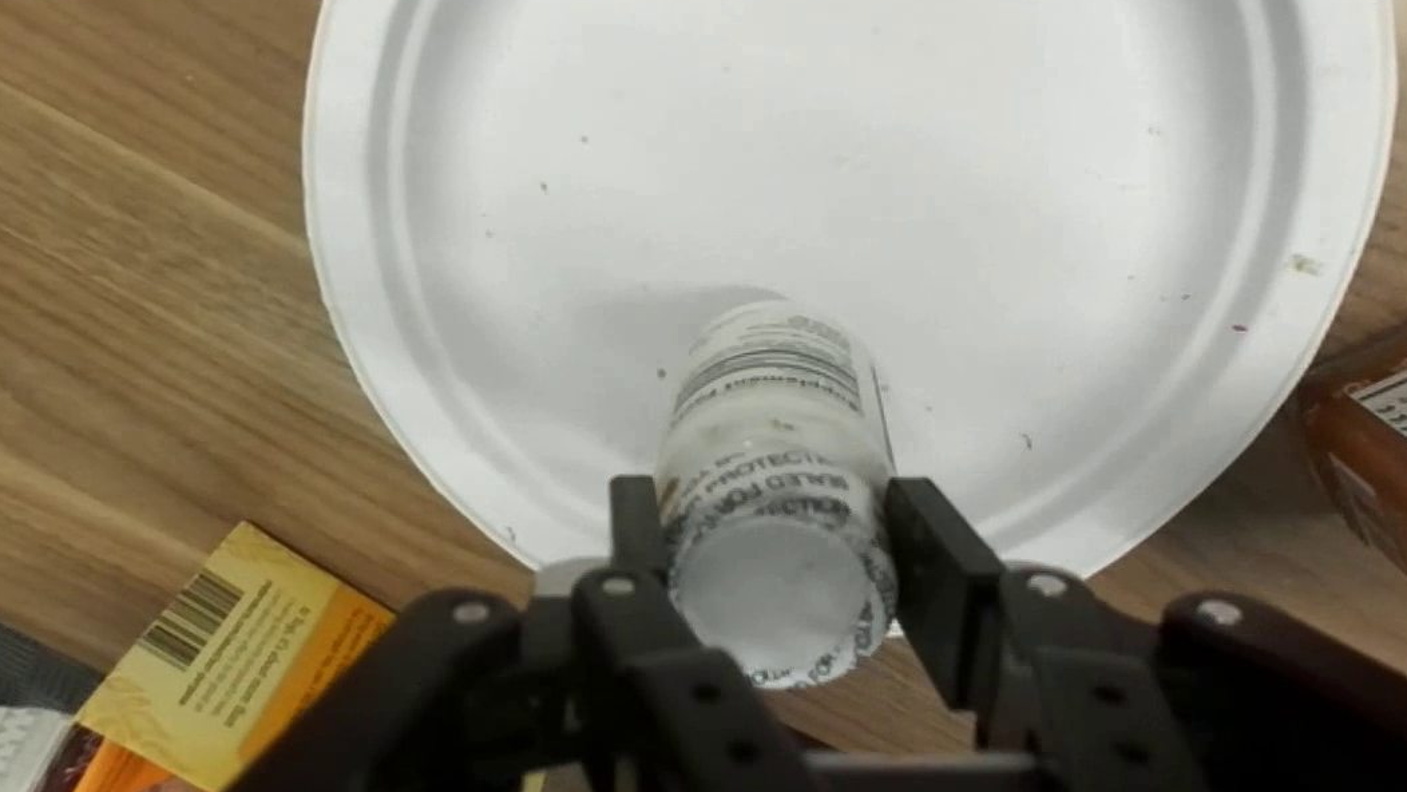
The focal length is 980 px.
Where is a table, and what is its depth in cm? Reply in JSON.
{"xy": [71, 278], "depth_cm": 26.0}
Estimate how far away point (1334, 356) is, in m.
0.22
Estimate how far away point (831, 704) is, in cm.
28.4
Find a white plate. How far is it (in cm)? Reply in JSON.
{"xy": [874, 119], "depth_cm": 21.4}
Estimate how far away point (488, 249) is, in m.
0.24
